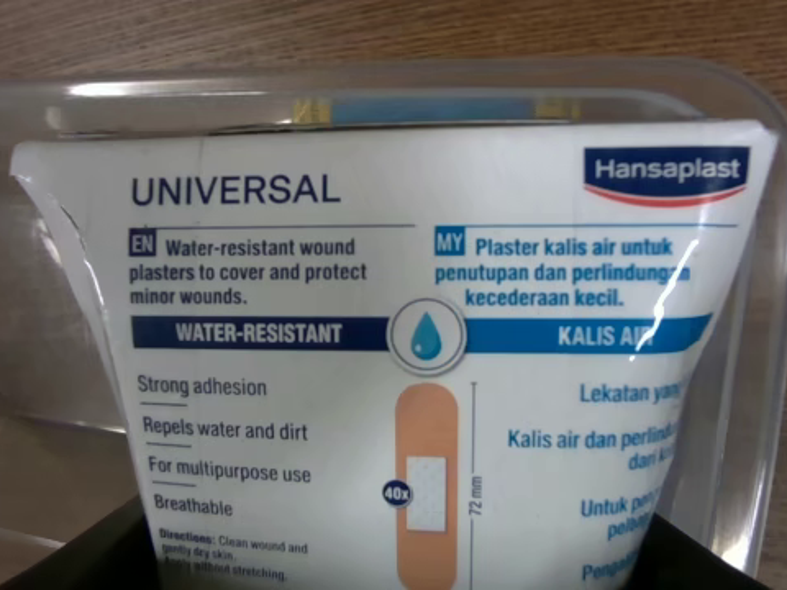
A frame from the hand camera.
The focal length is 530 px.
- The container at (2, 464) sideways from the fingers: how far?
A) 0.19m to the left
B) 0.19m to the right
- A) 0.19m to the left
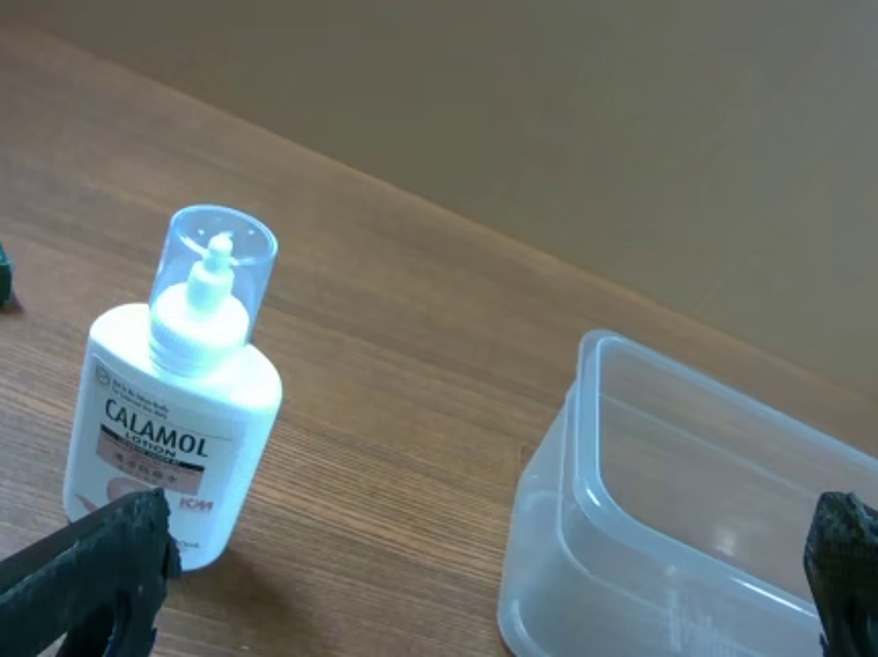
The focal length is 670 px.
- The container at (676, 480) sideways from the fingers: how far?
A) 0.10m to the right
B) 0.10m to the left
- A) 0.10m to the right
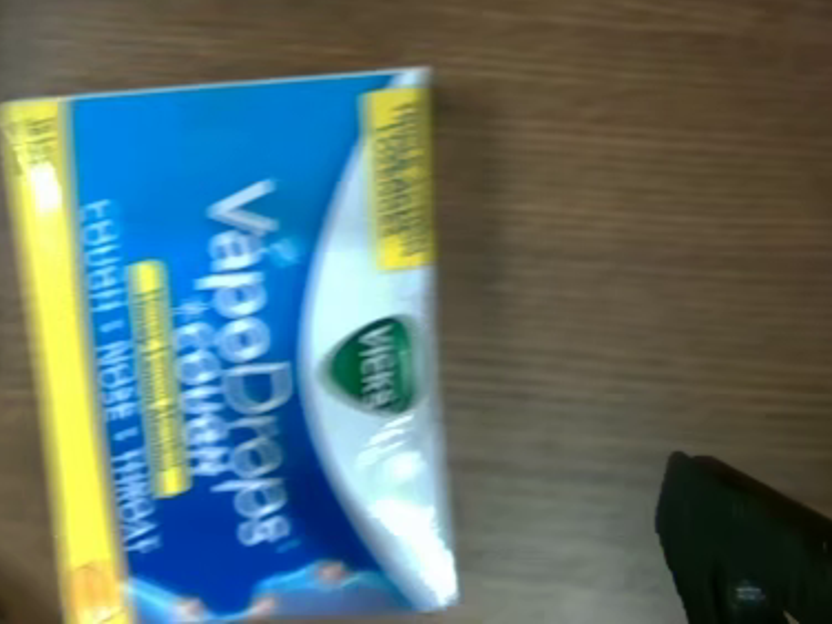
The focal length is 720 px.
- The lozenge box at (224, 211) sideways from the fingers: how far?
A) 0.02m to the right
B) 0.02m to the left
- B) 0.02m to the left
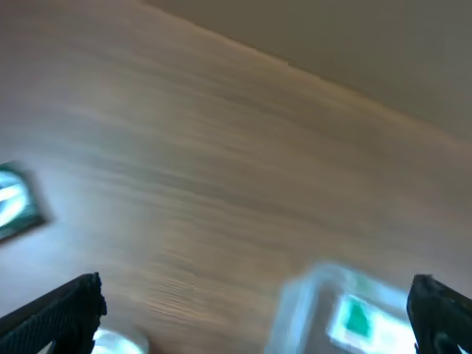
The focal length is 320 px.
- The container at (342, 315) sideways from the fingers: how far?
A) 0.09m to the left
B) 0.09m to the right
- B) 0.09m to the right
